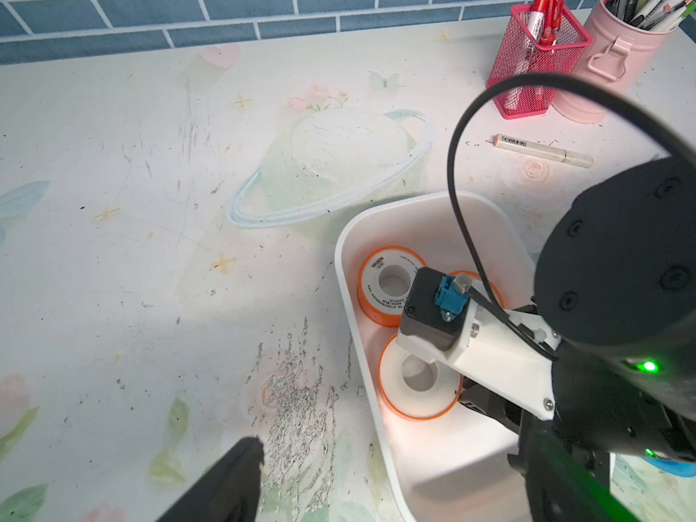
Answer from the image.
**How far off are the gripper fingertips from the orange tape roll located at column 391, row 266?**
21.5 centimeters

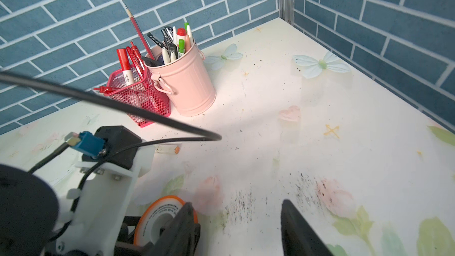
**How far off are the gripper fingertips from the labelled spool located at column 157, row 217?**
15.3 centimeters

